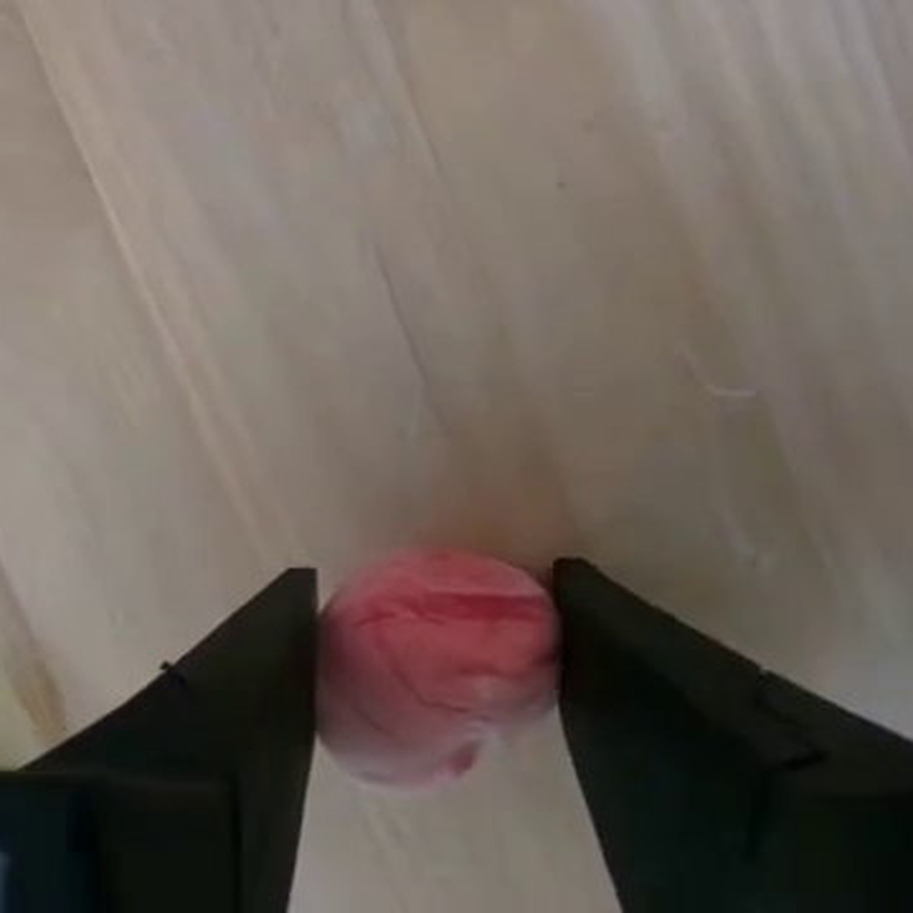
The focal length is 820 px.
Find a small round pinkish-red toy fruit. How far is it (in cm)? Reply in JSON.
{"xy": [440, 663], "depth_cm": 8.7}
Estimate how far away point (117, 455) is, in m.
0.11
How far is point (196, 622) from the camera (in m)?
0.11
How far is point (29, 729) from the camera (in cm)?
12.9
